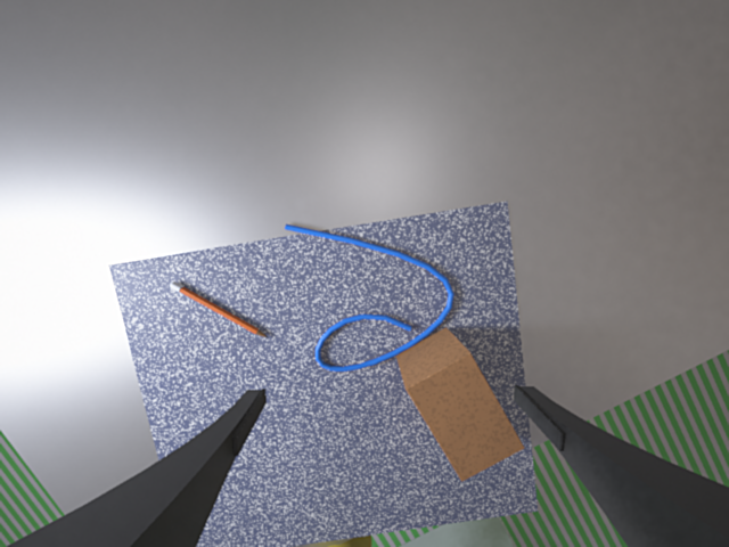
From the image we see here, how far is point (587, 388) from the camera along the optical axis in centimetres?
36.9

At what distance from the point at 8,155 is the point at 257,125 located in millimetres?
292

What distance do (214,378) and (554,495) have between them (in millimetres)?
1543

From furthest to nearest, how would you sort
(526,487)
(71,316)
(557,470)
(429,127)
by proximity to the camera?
1. (557,470)
2. (526,487)
3. (71,316)
4. (429,127)

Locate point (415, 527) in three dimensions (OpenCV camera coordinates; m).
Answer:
(0.069, 0.343, 0.390)

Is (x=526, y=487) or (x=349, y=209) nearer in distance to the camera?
(x=349, y=209)

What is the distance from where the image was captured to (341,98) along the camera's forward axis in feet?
1.078

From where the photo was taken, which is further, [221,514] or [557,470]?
[557,470]

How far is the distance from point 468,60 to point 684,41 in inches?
9.50

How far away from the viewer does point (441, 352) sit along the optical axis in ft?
1.008

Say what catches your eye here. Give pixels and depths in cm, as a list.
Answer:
- box [457,403]: 28.2 cm
- pencil [216,309]: 34.7 cm

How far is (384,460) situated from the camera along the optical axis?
14.92 inches

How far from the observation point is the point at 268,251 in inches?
13.67

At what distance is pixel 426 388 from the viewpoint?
28.0cm

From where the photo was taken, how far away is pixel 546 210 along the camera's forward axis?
0.344 metres

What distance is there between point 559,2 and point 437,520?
25.40 inches

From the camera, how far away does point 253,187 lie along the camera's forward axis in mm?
340

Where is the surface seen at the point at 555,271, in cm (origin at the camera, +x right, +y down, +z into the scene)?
(23.3, -0.2, 35.2)
